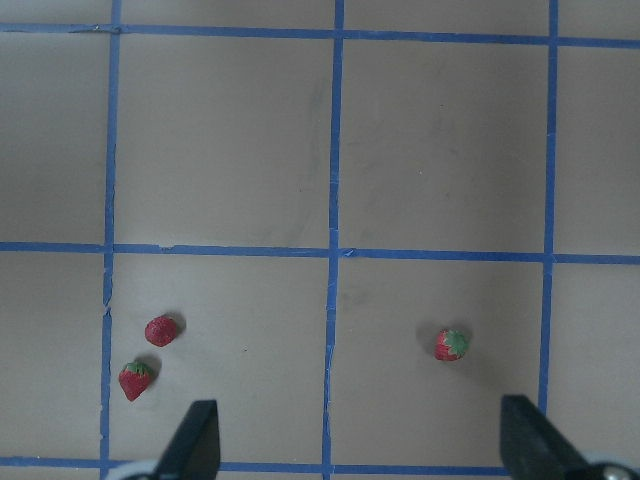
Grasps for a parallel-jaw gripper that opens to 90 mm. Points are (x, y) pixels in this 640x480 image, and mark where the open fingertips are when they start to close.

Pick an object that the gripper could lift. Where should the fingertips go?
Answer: [[119, 388], [159, 364]]

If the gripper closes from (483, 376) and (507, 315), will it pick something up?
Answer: No

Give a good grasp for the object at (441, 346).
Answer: [[430, 365], [463, 324]]

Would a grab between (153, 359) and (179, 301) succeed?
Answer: Yes

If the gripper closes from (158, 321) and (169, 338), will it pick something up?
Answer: No

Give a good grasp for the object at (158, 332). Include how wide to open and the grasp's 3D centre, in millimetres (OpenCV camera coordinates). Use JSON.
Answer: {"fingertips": [[151, 309], [176, 349]], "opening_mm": 51, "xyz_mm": [-170, 95, 501]}

